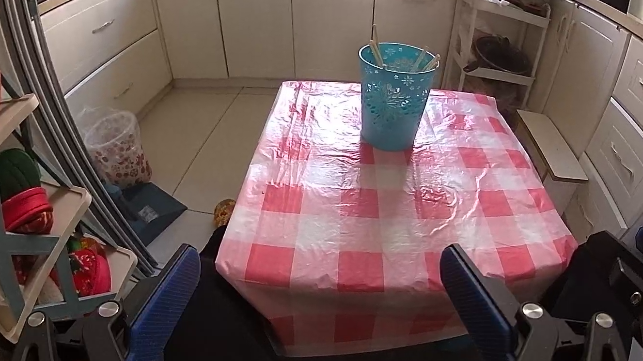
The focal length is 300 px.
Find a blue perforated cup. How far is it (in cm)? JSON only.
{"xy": [397, 96], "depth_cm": 43.3}
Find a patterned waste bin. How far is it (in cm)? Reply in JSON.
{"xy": [117, 149], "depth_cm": 86.0}
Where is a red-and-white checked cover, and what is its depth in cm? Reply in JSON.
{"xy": [393, 207], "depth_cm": 42.1}
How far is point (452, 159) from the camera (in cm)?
49.8
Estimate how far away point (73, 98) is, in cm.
84.9
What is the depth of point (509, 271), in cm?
31.9
